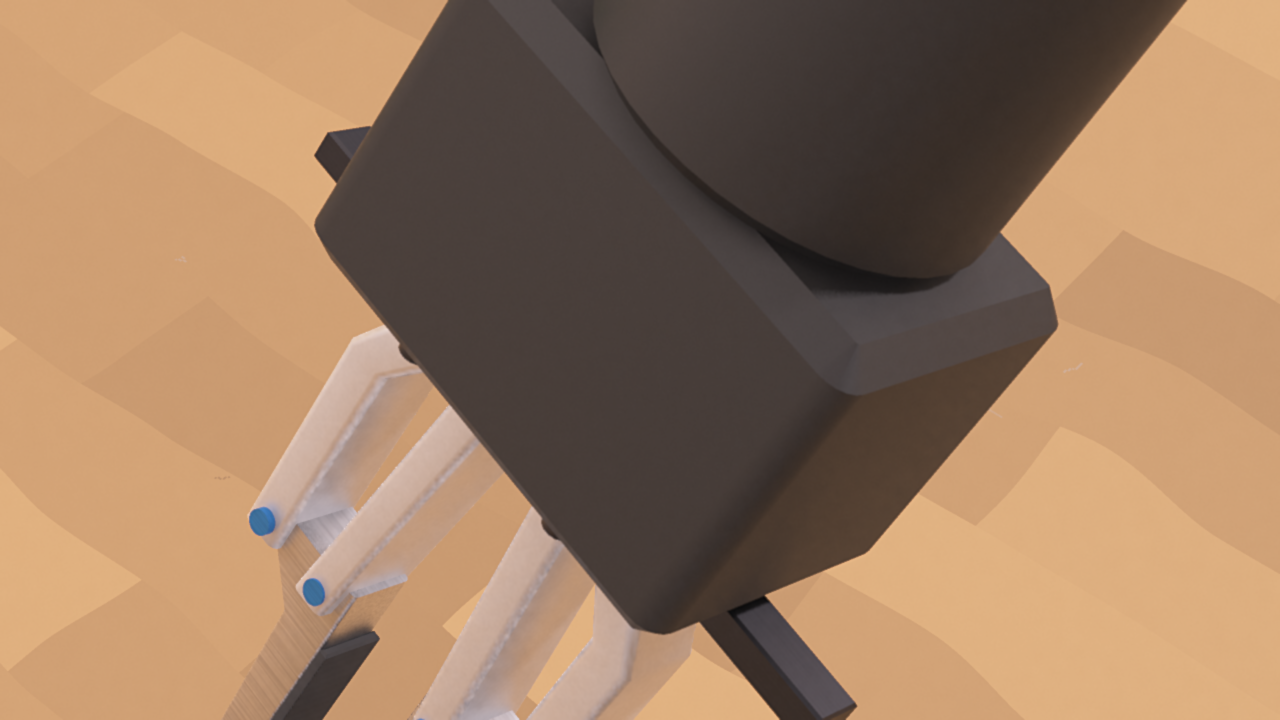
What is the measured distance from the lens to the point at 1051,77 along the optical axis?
0.329 meters

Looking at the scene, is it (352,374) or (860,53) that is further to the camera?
(352,374)

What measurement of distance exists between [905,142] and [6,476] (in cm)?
55.9

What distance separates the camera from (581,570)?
0.407 metres

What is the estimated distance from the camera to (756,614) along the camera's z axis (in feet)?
1.266

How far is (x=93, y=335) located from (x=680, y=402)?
557 millimetres

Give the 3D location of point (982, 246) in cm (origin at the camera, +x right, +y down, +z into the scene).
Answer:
(4.5, -1.5, 35.7)

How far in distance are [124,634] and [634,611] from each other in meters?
0.464

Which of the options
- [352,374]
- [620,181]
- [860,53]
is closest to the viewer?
[860,53]

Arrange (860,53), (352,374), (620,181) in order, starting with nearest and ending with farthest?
(860,53), (620,181), (352,374)

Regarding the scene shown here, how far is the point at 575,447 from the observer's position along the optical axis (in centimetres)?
36.4

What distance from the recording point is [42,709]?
2.564ft

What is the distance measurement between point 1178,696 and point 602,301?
1.554 feet

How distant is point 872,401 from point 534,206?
2.10 inches

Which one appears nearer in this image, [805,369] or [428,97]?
[805,369]

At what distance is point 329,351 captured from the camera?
874 mm

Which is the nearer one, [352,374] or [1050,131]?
[1050,131]

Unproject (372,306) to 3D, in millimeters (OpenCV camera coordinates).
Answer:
(-38, -8, 386)

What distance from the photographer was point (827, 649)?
2.621 feet

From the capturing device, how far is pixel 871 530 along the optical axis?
39.4 cm

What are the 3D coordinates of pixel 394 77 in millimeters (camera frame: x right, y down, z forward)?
(-87, -100, 961)

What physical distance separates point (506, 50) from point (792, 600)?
46.9 cm

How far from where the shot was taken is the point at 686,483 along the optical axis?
0.353m
